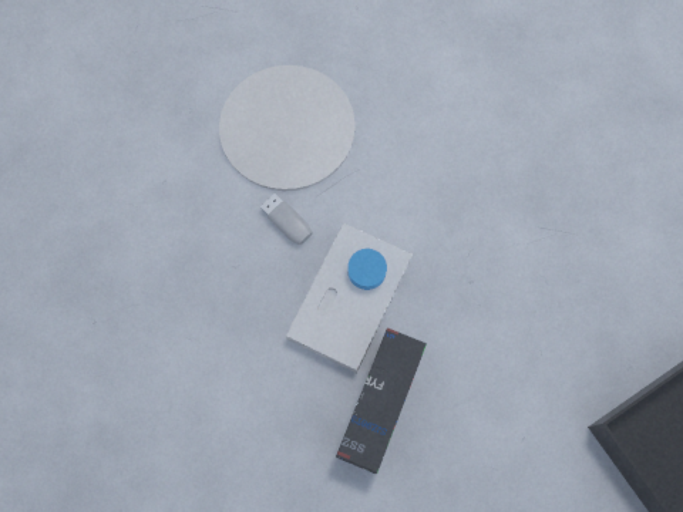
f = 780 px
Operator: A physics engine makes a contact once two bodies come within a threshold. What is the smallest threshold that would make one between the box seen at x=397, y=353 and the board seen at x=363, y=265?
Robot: Around 6 mm
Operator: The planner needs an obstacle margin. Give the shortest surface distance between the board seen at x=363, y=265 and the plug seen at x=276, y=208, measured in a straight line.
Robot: Around 17 mm
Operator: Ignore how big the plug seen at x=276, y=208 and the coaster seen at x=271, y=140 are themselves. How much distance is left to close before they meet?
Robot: Around 5 mm
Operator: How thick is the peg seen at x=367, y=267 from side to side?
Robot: Around 26 mm
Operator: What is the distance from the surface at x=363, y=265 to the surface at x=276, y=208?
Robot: Around 76 mm
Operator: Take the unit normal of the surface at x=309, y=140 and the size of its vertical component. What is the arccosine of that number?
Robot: Around 0°
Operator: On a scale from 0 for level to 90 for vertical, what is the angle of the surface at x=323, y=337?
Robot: Around 0°
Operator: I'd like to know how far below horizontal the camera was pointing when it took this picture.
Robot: Around 74°
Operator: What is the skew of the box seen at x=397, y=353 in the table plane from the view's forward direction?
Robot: Around 23°
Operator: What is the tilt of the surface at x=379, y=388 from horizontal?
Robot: Around 0°
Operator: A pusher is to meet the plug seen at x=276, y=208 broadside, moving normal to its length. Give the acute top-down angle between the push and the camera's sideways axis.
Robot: Around 44°
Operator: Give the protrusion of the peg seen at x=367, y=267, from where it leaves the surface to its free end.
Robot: Around 10 mm
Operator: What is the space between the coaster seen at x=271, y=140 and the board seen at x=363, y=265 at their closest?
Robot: Around 38 mm
